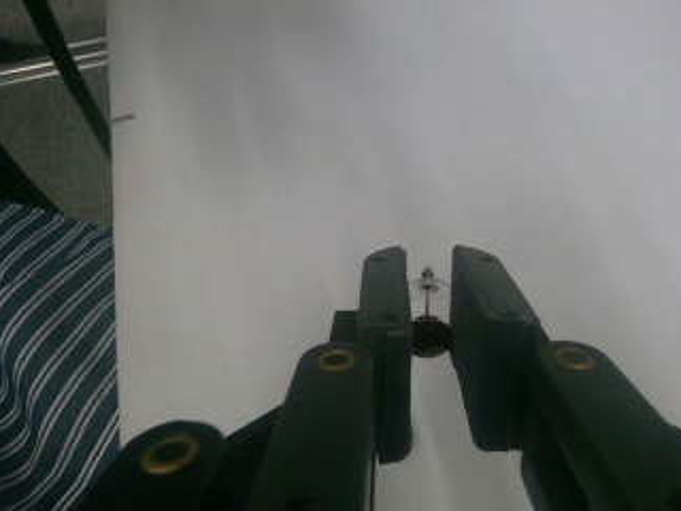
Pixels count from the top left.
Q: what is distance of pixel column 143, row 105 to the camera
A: 17.7 cm
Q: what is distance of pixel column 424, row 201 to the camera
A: 15.5 cm
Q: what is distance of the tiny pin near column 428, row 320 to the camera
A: 9.3 cm
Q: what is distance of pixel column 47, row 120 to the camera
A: 103.2 cm
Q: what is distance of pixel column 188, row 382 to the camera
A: 13.9 cm
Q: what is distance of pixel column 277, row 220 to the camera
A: 15.6 cm
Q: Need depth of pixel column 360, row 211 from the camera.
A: 15.5 cm
